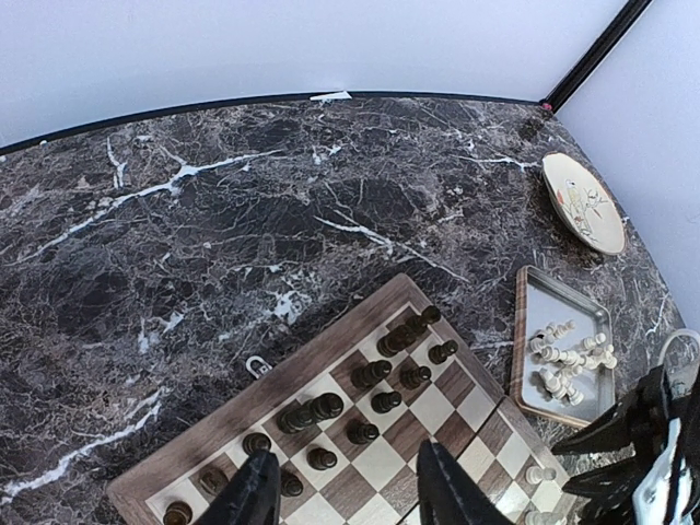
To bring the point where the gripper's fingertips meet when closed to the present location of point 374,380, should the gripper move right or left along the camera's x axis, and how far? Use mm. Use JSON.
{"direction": "right", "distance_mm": 20}

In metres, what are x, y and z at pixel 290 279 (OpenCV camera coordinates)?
(-0.042, 0.013, 0.314)

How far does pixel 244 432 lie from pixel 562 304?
1.282 feet

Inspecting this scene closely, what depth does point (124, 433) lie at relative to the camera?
21.6 cm

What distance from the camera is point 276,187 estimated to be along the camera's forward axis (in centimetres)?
35.4

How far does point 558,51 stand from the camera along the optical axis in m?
0.581

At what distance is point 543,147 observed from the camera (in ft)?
1.917

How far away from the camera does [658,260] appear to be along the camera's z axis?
59.6 cm

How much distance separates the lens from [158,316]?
26.3cm

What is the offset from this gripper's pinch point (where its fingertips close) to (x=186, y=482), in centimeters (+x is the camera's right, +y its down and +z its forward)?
(-10.0, 8.4, 10.3)

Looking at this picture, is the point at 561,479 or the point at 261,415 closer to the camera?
the point at 261,415

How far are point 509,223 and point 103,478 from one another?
0.495 m

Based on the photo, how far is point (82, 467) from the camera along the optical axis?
0.632 feet

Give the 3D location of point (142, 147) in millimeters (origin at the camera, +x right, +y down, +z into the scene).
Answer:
(-198, -117, 328)

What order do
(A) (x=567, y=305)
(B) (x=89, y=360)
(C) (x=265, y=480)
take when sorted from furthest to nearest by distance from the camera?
(A) (x=567, y=305) > (B) (x=89, y=360) > (C) (x=265, y=480)

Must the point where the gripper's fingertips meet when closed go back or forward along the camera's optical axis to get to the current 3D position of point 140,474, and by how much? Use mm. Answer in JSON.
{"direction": "forward", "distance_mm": 96}

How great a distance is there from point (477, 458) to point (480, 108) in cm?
53.5

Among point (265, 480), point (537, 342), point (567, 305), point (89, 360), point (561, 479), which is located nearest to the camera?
point (265, 480)

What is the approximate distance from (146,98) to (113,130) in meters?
0.056

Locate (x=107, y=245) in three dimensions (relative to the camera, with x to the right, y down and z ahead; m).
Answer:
(-0.195, -0.015, 0.274)

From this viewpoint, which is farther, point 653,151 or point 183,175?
point 653,151

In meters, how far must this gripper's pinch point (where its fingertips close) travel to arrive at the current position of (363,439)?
0.150

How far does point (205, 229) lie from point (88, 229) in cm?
10.7

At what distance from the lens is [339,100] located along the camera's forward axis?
453 millimetres

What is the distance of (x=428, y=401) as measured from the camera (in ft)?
0.892

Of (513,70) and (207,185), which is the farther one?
(513,70)

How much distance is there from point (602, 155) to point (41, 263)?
977 mm
